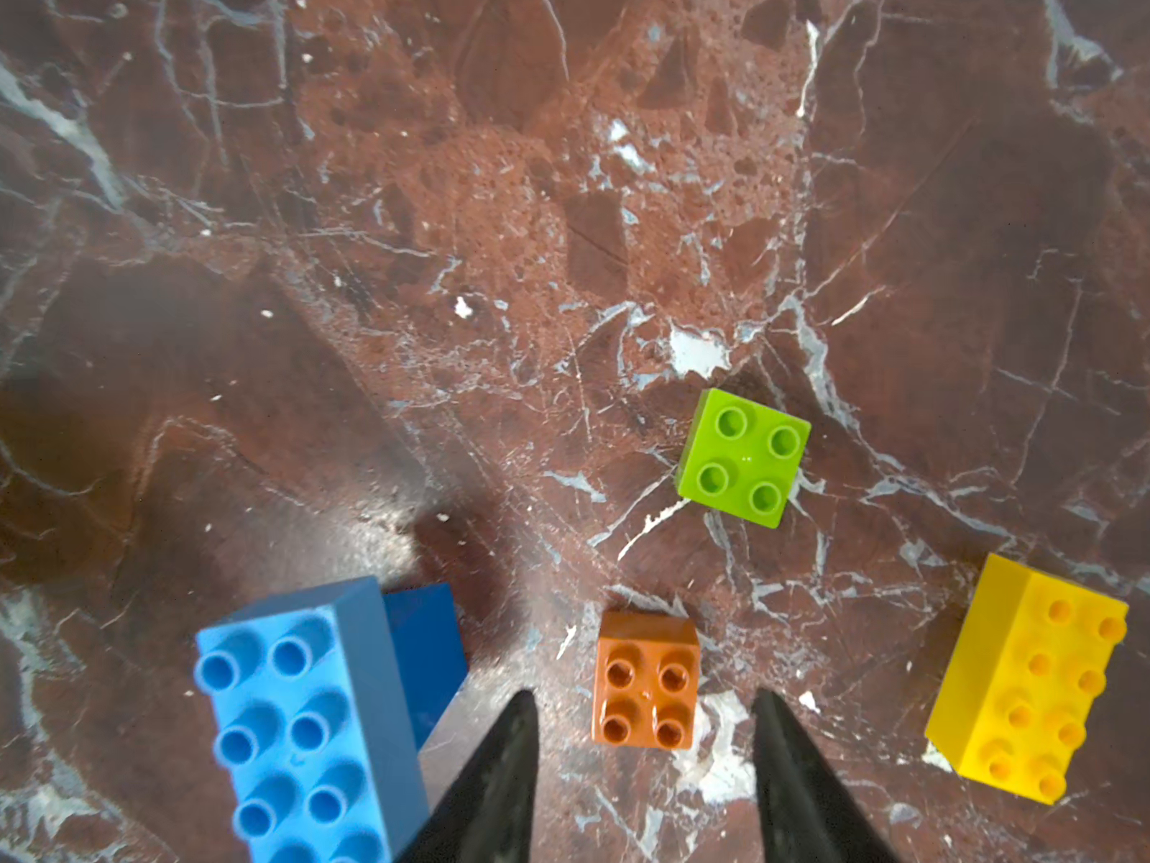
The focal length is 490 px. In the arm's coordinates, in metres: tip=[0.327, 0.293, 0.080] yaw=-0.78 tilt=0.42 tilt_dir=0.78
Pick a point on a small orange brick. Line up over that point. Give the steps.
Small orange brick: at (646, 649)
Spot straight below the gripper: (645, 584)
Offset right in the picture ≈ 0.001 m
Offset up in the picture ≈ -0.012 m
Picture right, in the arm's axes = (cos(yaw), sin(yaw)) = (cos(-0.78), sin(-0.78)) = (0.711, -0.703)
Picture up, in the arm's axes = (-sin(yaw), cos(yaw)) = (0.703, 0.711)
Move = offset right × picture right + offset up × picture up = 0.001 × (0.711, -0.703) + (-0.012) × (0.703, 0.711) = (-0.008, -0.009) m
Target = tip + move = (0.327, 0.293) + (-0.008, -0.009) = (0.319, 0.284) m
Distance to move = √((-0.008)² + (-0.009)²) = 0.012 m
Lined up before the move (within 0.02 m)? 0.012 < 0.02, so yes
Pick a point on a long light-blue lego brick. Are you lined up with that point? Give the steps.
Long light-blue lego brick: at (296, 672)
Spot straight below the gripper: (645, 584)
Offset right in the picture ≈ -0.076 m
Offset up in the picture ≈ 0.002 m
Picture right, in the arm's axes = (cos(yaw), sin(yaw)) = (cos(-0.78), sin(-0.78)) = (0.711, -0.703)
Picture up, in the arm's axes = (-sin(yaw), cos(yaw)) = (0.703, 0.711)
Move = offset right × picture right + offset up × picture up = -0.076 × (0.711, -0.703) + 0.002 × (0.703, 0.711) = (-0.053, 0.055) m
Target = tip + move = (0.327, 0.293) + (-0.053, 0.055) = (0.274, 0.348) m
Distance to move = √((-0.053)² + 0.055²) = 0.076 m
Lined up (within 0.02 m)? 0.076 ≥ 0.02, so no
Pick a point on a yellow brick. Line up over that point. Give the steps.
Yellow brick: at (1043, 631)
Spot straight below the gripper: (645, 584)
Offset right in the picture ≈ 0.122 m
Offset up in the picture ≈ -0.006 m
Picture right, in the arm's axes = (cos(yaw), sin(yaw)) = (cos(-0.78), sin(-0.78)) = (0.711, -0.703)
Picture up, in the arm's axes = (-sin(yaw), cos(yaw)) = (0.703, 0.711)
Move = offset right × picture right + offset up × picture up = 0.122 × (0.711, -0.703) + (-0.006) × (0.703, 0.711) = (0.083, -0.090) m
Target = tip + move = (0.327, 0.293) + (0.083, -0.090) = (0.410, 0.203) m
Distance to move = √(0.083² + (-0.090)²) = 0.122 m
Lined up before the move (within 0.02 m)? 0.122 ≥ 0.02, so no
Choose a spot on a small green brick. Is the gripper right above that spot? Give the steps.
Small green brick: at (742, 454)
Spot straight below the gripper: (645, 584)
Offset right in the picture ≈ 0.029 m
Offset up in the picture ≈ 0.044 m
Picture right, in the arm's axes = (cos(yaw), sin(yaw)) = (cos(-0.78), sin(-0.78)) = (0.711, -0.703)
Picture up, in the arm's axes = (-sin(yaw), cos(yaw)) = (0.703, 0.711)
Move = offset right × picture right + offset up × picture up = 0.029 × (0.711, -0.703) + 0.044 × (0.703, 0.711) = (0.052, 0.011) m
Target = tip + move = (0.327, 0.293) + (0.052, 0.011) = (0.379, 0.304) m
Distance to move = √(0.052² + 0.011²) = 0.053 m
Lined up (within 0.02 m)? 0.053 ≥ 0.02, so no
